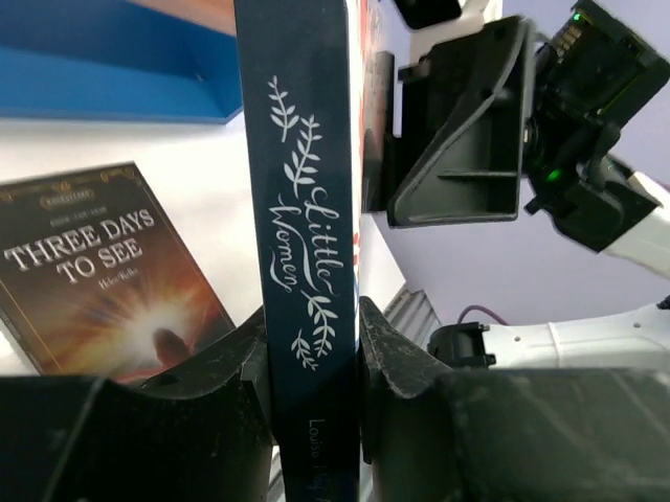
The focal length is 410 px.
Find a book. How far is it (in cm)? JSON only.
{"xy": [106, 295], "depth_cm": 28.2}
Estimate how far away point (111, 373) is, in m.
0.265
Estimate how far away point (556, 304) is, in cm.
71.9
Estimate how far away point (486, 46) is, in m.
0.208
